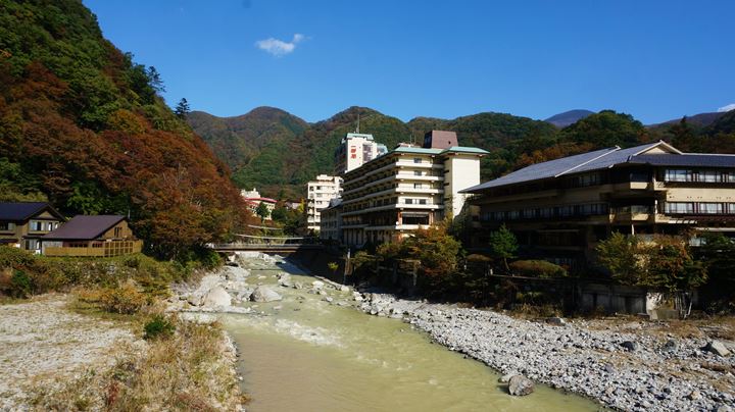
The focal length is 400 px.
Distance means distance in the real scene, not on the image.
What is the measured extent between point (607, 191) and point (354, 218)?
137 feet

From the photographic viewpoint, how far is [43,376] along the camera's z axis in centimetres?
1280

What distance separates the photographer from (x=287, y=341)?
22.7 m

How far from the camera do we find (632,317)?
22.8 metres

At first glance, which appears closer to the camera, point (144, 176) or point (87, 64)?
point (144, 176)

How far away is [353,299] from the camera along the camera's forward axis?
123 ft

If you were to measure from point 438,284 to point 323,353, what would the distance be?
1534cm

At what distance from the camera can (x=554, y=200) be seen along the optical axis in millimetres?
33156

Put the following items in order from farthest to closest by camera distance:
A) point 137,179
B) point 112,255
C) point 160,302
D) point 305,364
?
1. point 137,179
2. point 112,255
3. point 160,302
4. point 305,364

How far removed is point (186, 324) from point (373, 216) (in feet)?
122

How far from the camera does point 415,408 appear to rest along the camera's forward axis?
14.2 m

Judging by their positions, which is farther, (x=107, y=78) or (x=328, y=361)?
(x=107, y=78)

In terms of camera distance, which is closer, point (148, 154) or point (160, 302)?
point (160, 302)

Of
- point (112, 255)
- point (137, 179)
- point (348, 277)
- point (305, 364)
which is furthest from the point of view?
point (348, 277)

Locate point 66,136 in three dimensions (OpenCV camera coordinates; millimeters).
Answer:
(-28962, -6737, 38375)

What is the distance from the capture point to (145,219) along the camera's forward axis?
131 feet

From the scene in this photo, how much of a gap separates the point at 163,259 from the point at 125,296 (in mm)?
17570

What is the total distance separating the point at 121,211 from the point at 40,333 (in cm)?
2635

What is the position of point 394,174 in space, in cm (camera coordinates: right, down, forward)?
(346, -399, 5100)

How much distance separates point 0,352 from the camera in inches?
591

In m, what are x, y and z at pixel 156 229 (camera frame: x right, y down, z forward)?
(-20.14, 2.29, 38.06)

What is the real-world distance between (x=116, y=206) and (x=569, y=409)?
43.3 meters

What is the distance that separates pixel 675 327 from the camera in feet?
68.6
